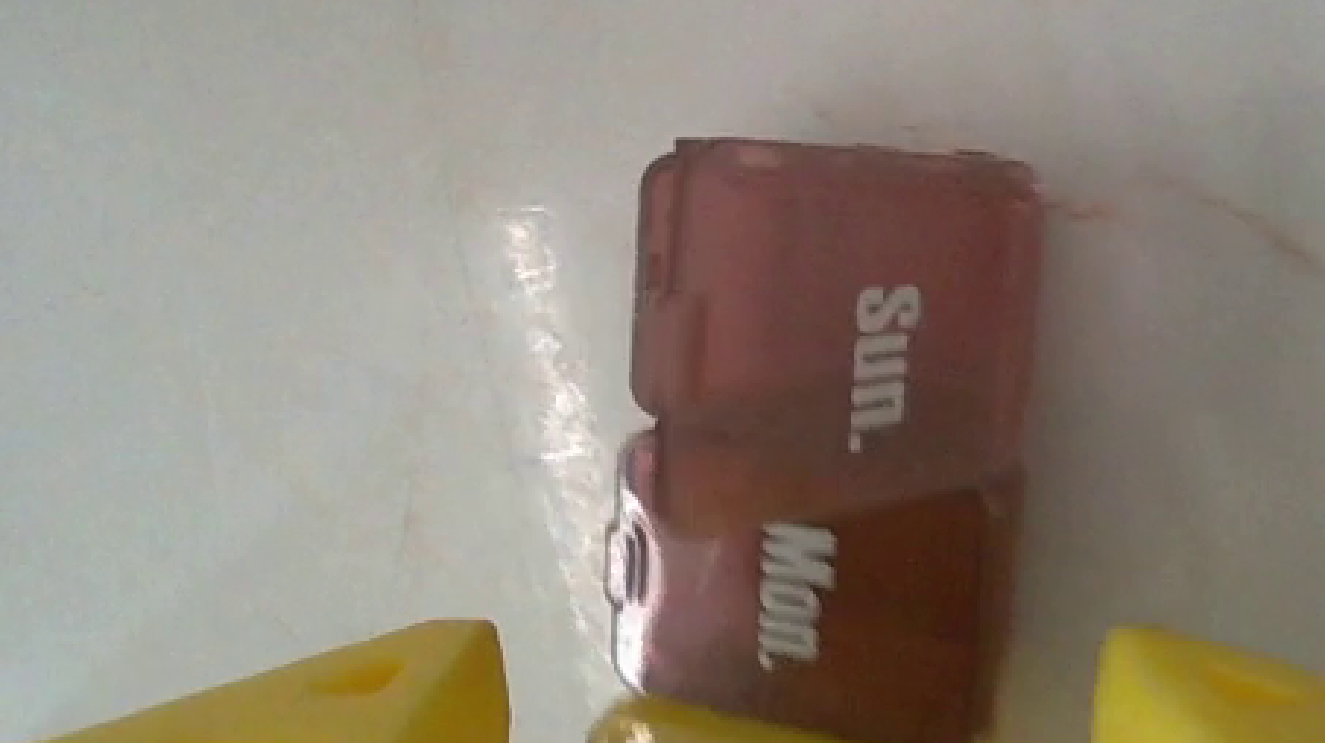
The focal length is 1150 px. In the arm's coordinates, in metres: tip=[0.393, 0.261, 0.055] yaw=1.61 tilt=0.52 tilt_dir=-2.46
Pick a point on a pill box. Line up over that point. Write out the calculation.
Pill box: pixel (849, 443)
Going straight down, the gripper lands at: (847, 619)
Offset right in the picture ≈ 0.000 m
Offset up in the picture ≈ 0.016 m
Picture right, in the arm's axes = (cos(yaw), sin(yaw)) = (cos(1.61), sin(1.61)) = (-0.039, 0.999)
Picture up, in the arm's axes = (-sin(yaw), cos(yaw)) = (-0.999, -0.039)
Move = offset right × picture right + offset up × picture up = 0.000 × (-0.039, 0.999) + 0.016 × (-0.999, -0.039) = (-0.016, -0.001) m
Target = tip + move = (0.393, 0.261) + (-0.016, -0.001) = (0.377, 0.260) m
Distance to move = √((-0.016)² + (-0.001)²) = 0.016 m
Lined up before moving (within 0.02 m)? 0.016 < 0.02, so yes
